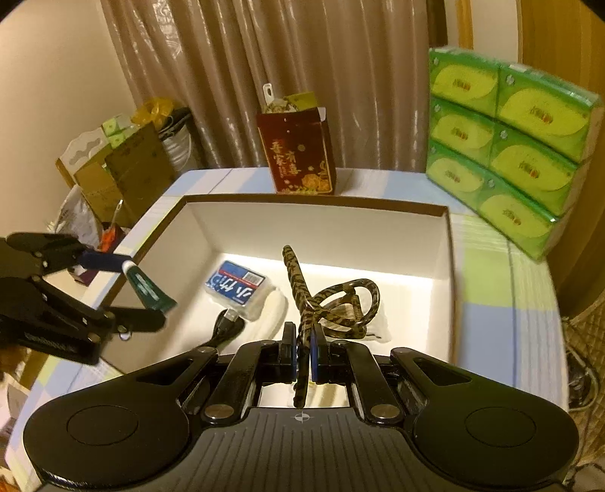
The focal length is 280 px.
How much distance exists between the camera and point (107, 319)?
145mm

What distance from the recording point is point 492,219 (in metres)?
0.367

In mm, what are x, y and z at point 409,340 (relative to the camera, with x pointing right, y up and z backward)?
(120, -85, -293)

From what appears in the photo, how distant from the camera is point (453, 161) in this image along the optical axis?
15.65 inches

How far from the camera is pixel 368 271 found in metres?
0.366

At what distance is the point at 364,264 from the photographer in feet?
1.178

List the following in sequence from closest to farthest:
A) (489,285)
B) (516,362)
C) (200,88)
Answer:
(516,362)
(489,285)
(200,88)

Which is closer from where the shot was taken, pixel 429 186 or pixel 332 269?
pixel 332 269

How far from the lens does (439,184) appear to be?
0.458 m

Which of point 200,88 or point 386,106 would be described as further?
point 200,88

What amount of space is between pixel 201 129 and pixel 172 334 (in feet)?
4.747

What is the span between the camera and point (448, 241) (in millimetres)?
239

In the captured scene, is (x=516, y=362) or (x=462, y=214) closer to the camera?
(x=516, y=362)

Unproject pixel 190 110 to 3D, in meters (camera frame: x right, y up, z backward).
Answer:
(-0.633, 0.871, -1.363)

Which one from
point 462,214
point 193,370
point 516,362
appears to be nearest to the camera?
point 193,370

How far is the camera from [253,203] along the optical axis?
339 mm

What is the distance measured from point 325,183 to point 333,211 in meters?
0.182

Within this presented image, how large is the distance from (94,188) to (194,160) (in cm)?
64.2

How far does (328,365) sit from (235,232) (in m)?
0.330

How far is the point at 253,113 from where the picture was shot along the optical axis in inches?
51.20

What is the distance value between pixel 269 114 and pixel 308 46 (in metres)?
1.004

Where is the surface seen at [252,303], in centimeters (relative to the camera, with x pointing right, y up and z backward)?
(-6.0, -4.9, -34.1)

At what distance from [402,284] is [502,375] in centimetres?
17.1
